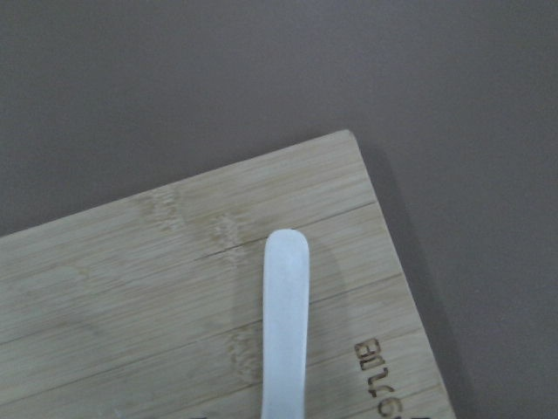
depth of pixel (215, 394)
Around 158 mm.
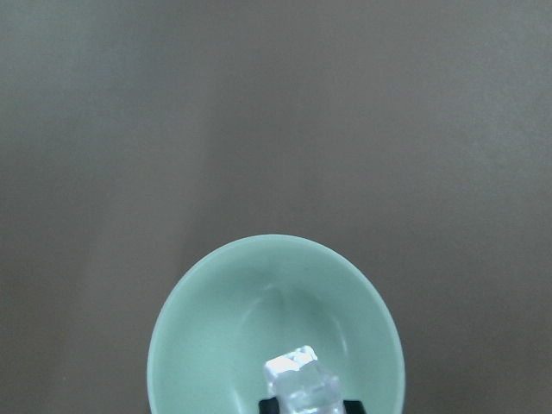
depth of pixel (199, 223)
Around 301 mm.
